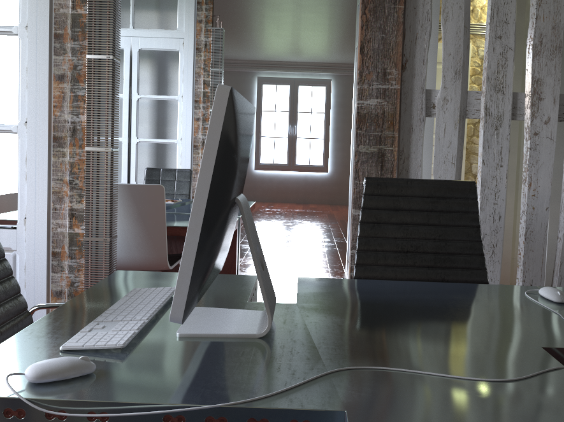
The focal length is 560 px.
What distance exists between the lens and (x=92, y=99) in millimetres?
2443

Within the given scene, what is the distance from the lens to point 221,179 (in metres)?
0.99

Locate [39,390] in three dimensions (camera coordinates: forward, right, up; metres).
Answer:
(0.88, -0.37, -0.27)

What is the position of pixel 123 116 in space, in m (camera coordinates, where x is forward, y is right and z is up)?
(5.61, -1.57, 0.94)

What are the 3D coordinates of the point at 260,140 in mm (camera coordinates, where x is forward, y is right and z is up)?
(11984, -460, 1495)

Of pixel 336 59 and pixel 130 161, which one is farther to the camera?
pixel 336 59

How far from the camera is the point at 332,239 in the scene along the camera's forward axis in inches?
287

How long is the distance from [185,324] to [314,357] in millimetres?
300

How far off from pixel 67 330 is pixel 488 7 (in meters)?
2.06

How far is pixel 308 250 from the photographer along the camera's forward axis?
252 inches

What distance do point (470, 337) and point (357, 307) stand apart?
291mm

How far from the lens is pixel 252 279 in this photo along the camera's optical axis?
1.64 metres

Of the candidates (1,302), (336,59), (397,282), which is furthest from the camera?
(336,59)

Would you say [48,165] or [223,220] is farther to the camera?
[48,165]

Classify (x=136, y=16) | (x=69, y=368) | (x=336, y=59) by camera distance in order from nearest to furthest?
(x=69, y=368) → (x=136, y=16) → (x=336, y=59)

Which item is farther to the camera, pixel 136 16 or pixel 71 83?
pixel 136 16

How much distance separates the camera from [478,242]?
2049 mm

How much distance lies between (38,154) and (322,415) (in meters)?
2.10

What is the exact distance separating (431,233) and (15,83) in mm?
1900

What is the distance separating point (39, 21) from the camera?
2.45 m

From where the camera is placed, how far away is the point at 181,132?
5.60m

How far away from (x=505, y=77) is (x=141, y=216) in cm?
185

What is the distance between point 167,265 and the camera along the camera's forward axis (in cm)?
302
